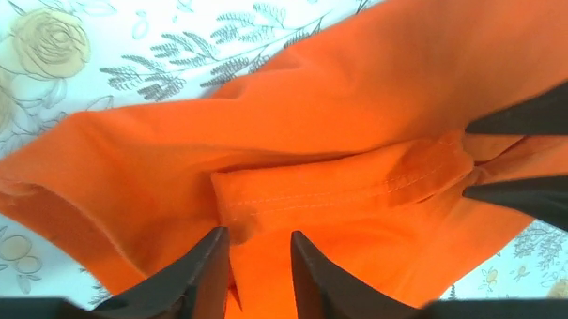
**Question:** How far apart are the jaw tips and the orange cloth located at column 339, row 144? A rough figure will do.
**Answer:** 0.08 m.

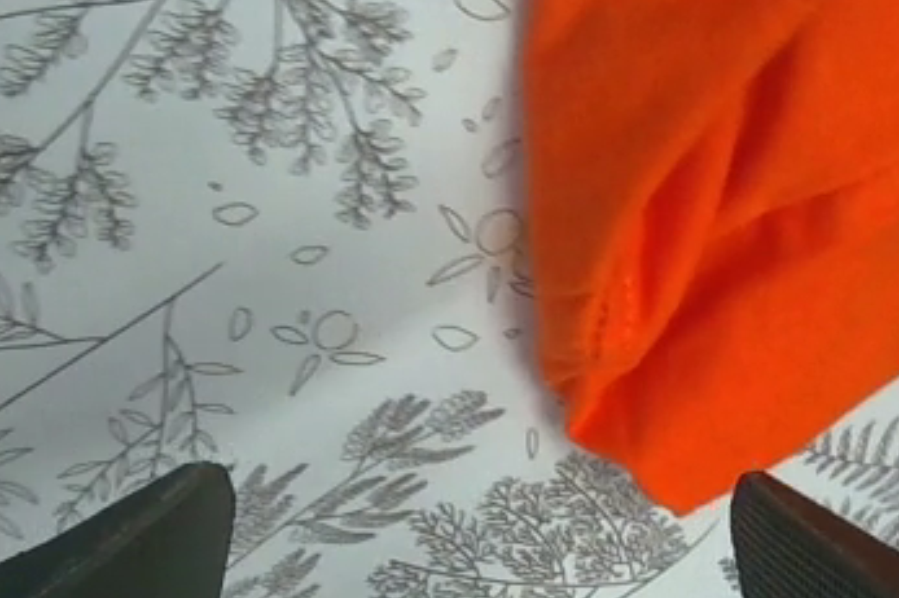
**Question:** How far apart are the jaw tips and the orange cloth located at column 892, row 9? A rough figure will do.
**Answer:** 0.12 m.

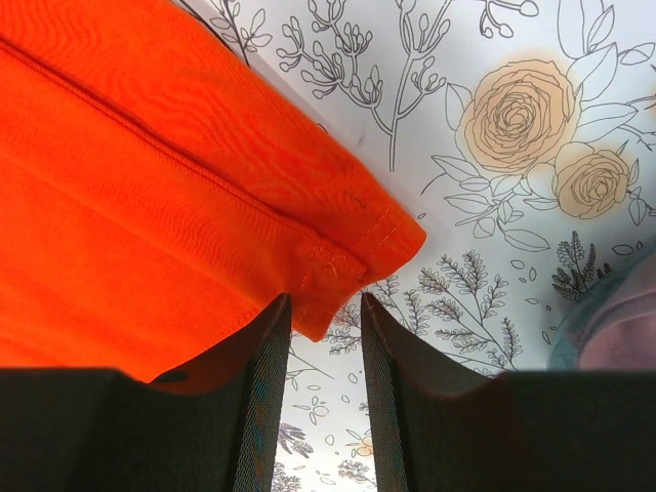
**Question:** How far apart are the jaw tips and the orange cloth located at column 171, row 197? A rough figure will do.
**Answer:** 0.07 m.

